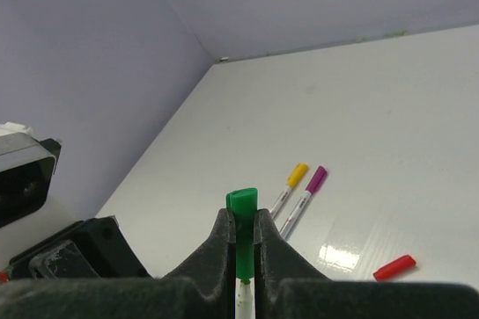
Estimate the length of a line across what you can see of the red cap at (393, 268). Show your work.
True size ≈ 4.0 cm
Edge pixels: (375, 277), (413, 259)
Size in pixels = √((413 − 375)² + (277 − 259)²) = 42 px
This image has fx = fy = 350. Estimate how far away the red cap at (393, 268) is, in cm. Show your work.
Depth = focal length × true size ÷ size in pixels = 350 × 4.0 ÷ 42 = 33.3 cm
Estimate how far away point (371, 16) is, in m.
0.599
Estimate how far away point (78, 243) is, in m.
0.188
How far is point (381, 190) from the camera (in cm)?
40.8
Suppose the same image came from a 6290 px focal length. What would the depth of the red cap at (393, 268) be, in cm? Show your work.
Depth = focal length × true size ÷ size in pixels = 6290 × 4.0 ÷ 42 = 599.0 cm
